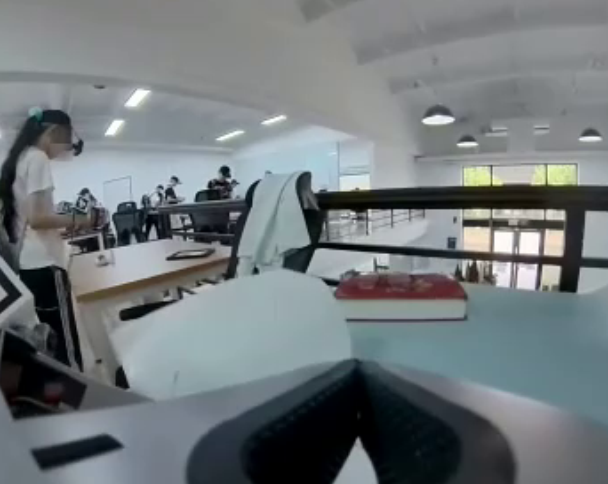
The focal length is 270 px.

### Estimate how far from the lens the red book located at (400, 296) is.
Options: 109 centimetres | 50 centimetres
50 centimetres

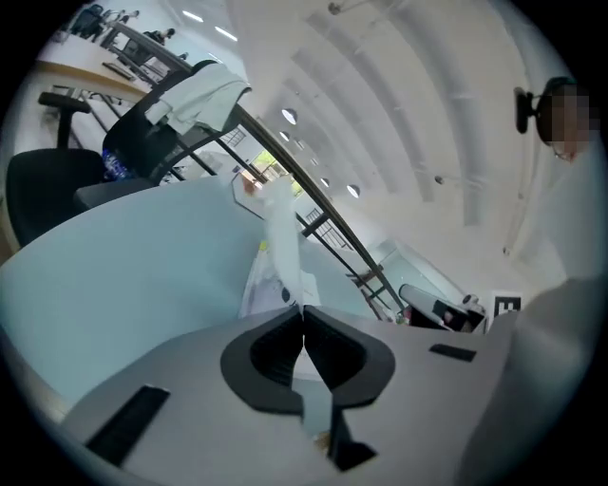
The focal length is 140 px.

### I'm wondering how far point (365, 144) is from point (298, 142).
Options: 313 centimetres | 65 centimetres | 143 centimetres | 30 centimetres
313 centimetres

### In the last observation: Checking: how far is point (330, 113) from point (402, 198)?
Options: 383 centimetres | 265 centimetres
383 centimetres

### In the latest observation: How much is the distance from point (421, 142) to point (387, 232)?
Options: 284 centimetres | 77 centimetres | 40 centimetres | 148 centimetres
284 centimetres

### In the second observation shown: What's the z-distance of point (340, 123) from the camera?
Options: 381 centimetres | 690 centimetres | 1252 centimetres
381 centimetres

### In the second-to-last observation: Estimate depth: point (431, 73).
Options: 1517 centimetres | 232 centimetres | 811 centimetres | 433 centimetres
433 centimetres

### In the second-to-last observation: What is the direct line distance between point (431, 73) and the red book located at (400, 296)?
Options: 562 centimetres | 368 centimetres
562 centimetres

